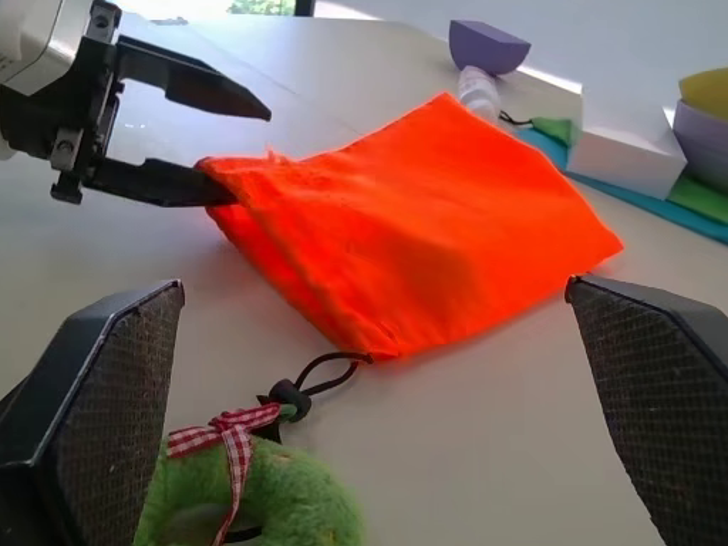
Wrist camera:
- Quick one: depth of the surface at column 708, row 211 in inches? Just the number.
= 16.8
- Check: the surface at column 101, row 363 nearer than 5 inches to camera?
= yes
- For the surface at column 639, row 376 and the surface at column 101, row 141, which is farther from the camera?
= surface at column 101, row 141
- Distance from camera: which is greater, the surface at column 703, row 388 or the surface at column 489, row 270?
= surface at column 489, row 270
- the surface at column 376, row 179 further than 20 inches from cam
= no
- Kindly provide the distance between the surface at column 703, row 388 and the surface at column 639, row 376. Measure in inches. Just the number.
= 0.5
